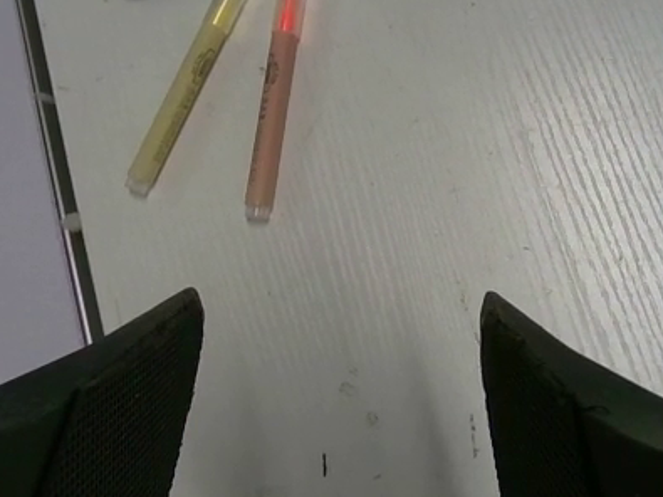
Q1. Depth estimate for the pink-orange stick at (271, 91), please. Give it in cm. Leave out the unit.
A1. 27.9

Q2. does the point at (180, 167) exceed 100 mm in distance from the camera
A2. yes

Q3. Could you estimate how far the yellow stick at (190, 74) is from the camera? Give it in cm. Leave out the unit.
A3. 28.9

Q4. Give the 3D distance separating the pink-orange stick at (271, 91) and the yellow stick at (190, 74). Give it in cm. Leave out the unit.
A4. 3.9

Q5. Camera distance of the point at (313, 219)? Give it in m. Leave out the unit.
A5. 0.279

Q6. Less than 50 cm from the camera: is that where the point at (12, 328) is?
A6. yes

